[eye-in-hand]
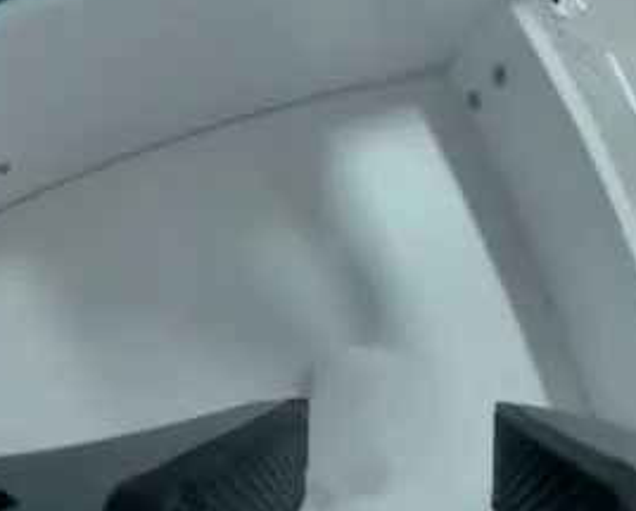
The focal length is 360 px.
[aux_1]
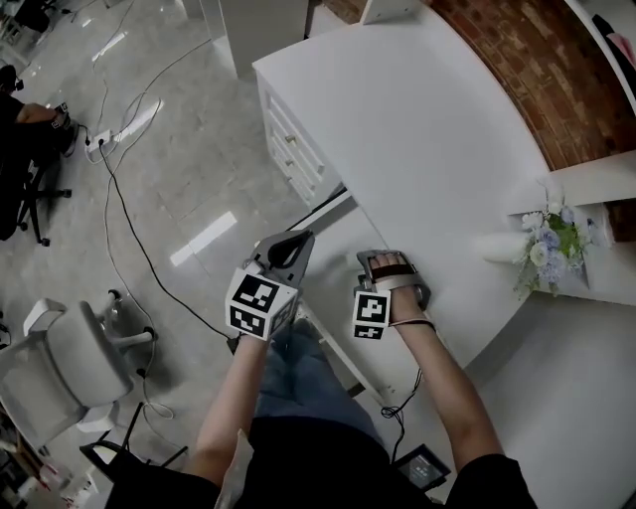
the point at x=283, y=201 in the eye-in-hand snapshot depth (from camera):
20.1 centimetres
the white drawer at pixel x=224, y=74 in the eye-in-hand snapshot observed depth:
16.2 centimetres
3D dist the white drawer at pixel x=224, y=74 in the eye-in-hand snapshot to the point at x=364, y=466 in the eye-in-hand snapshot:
21.3 centimetres
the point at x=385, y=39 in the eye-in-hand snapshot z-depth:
17.3 centimetres
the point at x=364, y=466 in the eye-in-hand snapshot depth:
18.0 centimetres
